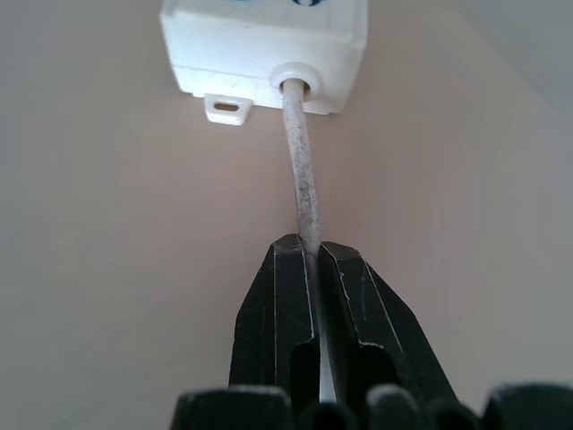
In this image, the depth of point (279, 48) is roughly 107 millimeters.
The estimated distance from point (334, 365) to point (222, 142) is 89 millimeters.
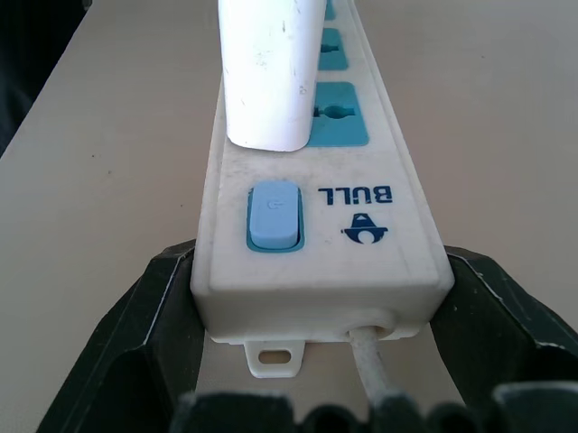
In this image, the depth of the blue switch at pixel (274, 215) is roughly 80 millimeters.
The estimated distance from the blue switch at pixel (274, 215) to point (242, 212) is 9 millimeters.
